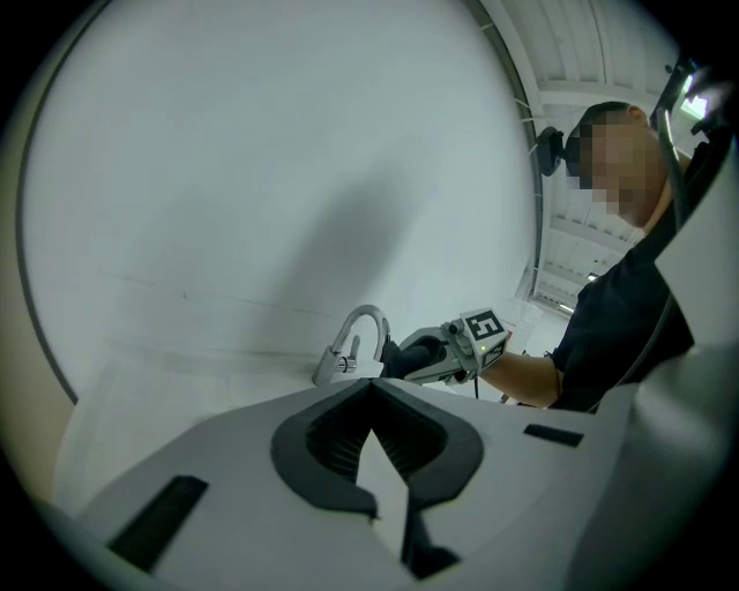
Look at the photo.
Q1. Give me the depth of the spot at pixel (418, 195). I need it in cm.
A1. 47.9 cm

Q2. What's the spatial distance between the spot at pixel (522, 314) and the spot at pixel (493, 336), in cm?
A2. 95.1 cm

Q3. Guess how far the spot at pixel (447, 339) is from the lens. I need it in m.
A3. 0.297 m

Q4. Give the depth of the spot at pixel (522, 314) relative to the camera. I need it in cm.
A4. 85.9 cm

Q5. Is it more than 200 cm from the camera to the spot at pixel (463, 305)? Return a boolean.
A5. False

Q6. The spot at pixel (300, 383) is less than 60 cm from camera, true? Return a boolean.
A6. True

